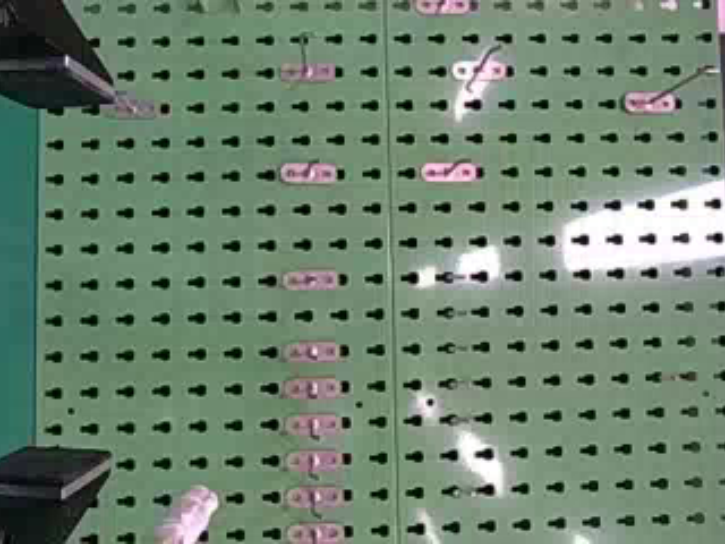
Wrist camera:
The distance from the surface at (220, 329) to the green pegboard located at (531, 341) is 43.9 cm.
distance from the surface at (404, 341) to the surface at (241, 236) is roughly 27.3 cm
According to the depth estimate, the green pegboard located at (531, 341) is 70.5 cm from the camera.
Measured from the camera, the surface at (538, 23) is 73.2 cm away.
